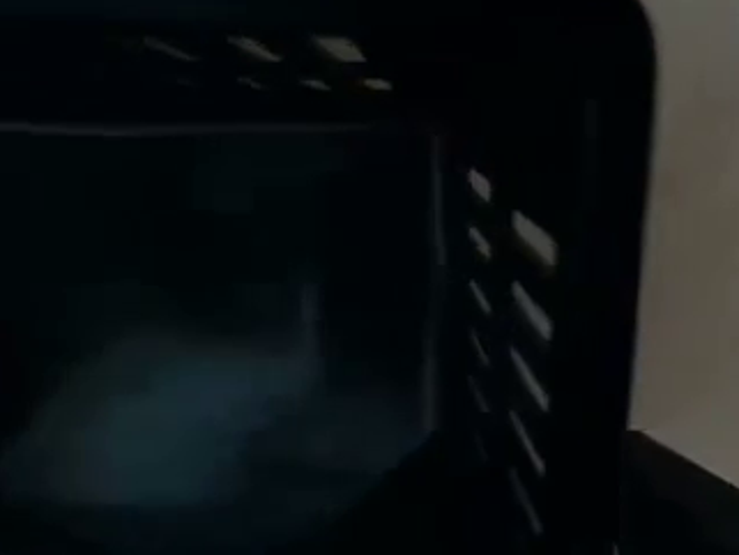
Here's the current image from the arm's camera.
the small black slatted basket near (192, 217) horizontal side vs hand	left
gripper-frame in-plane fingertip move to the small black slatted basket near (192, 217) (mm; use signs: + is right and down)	[-50, -35]
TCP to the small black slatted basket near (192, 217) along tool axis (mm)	8
